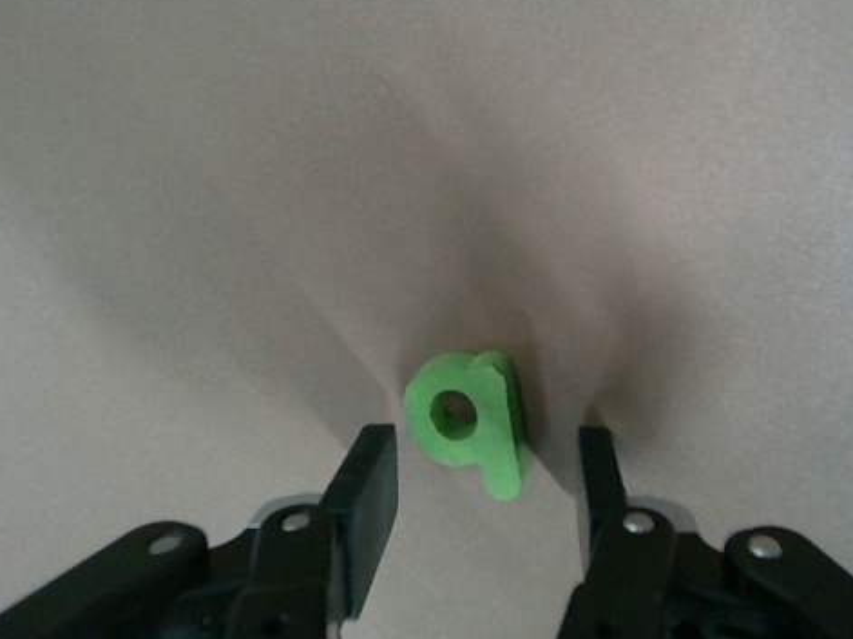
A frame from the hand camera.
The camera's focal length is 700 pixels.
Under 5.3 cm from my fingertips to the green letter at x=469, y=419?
yep

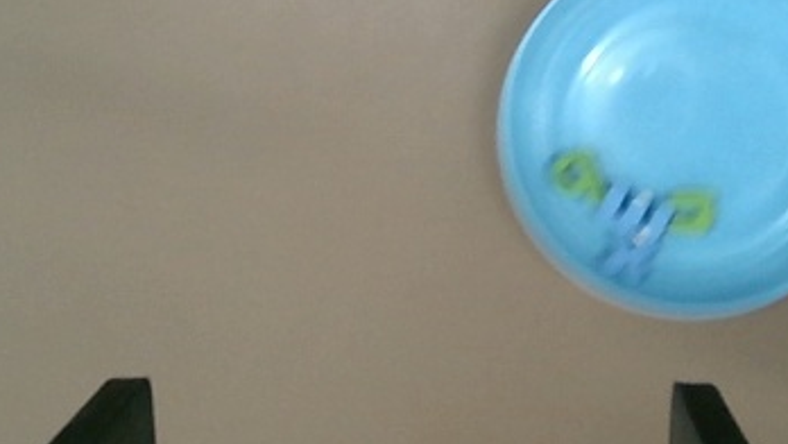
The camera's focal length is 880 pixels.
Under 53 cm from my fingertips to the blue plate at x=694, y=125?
yep

